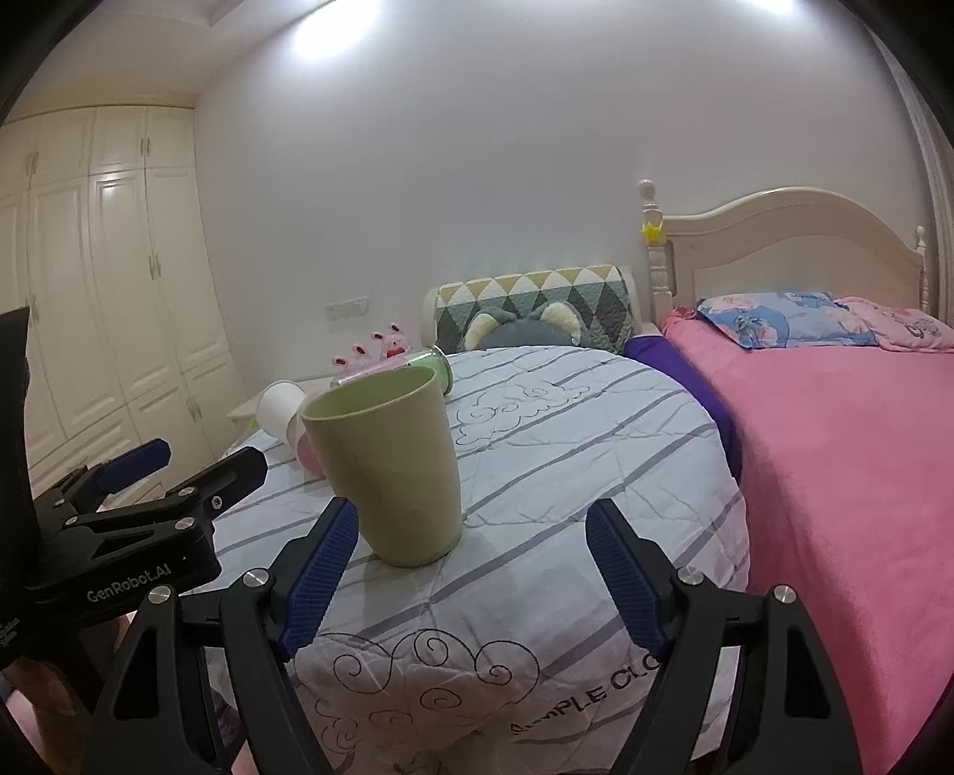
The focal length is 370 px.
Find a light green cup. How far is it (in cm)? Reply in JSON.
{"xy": [379, 431], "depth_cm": 16.4}
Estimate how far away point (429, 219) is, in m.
1.29
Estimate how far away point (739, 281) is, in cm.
103.6
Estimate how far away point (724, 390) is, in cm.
64.0
